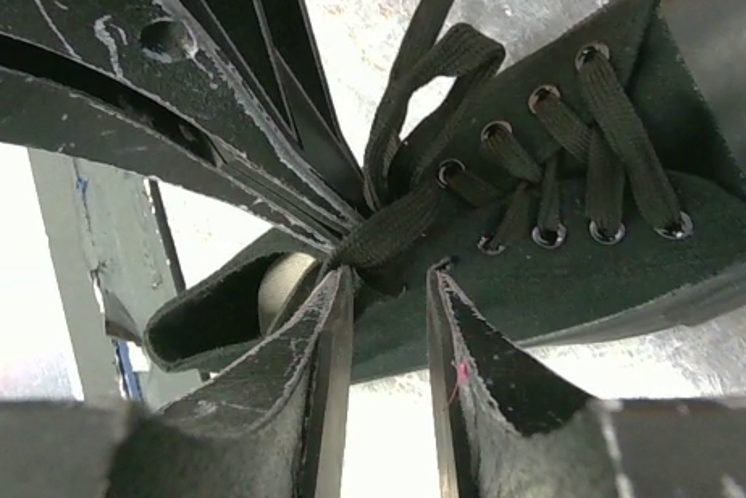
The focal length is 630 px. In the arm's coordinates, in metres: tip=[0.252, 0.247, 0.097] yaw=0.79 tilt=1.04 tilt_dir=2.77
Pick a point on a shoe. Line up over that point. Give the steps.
Shoe: at (678, 156)
Going straight down, the gripper lands at: (480, 277)
Offset right in the image: about 0.057 m
Offset up in the image: about 0.032 m
Image right, in the arm's axes = (cos(yaw), sin(yaw)) = (cos(0.79), sin(0.79)) = (0.704, 0.710)
Image up, in the arm's axes = (-sin(yaw), cos(yaw)) = (-0.710, 0.704)
Move = offset right * image right + offset up * image up = 0.057 * (0.704, 0.710) + 0.032 * (-0.710, 0.704) = (0.017, 0.063) m
Target = tip + move = (0.252, 0.247) + (0.017, 0.063) = (0.269, 0.310) m
Length of the move = sqrt(0.017^2 + 0.063^2) = 0.065 m
Already lined up (within 0.02 m)? 0.065 >= 0.02, so no
